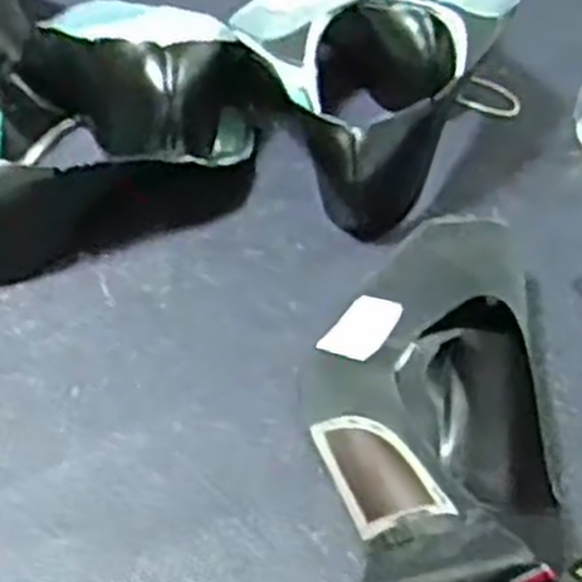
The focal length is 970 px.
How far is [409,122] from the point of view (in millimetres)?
562

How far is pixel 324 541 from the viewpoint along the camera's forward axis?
433 millimetres

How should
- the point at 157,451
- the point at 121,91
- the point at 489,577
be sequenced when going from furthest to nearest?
1. the point at 121,91
2. the point at 157,451
3. the point at 489,577

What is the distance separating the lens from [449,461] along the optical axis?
0.444m

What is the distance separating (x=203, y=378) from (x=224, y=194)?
15.5 cm

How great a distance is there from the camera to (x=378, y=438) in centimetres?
45.7

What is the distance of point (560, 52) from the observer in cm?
76.9

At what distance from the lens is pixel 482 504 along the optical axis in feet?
1.372

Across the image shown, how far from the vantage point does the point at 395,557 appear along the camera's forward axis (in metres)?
0.410

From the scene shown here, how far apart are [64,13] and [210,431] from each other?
0.419m

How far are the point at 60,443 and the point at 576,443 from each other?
253 millimetres

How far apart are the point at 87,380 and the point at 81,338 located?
0.033 m

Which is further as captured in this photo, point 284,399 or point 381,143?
point 381,143

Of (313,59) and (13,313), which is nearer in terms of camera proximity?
(13,313)

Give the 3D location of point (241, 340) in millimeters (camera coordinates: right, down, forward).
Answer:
(-26, 27, 526)

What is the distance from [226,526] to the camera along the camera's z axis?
0.442m

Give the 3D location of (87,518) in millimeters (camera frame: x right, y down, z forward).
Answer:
(-93, 104, 446)

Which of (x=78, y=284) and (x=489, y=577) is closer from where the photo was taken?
(x=489, y=577)

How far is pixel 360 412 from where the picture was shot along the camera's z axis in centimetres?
47.9

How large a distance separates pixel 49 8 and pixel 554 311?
18.97 inches

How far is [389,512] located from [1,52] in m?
0.373

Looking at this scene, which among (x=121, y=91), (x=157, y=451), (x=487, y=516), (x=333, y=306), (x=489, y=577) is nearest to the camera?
(x=489, y=577)

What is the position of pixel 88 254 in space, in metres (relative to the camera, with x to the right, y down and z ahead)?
(-0.118, -0.021, 0.582)
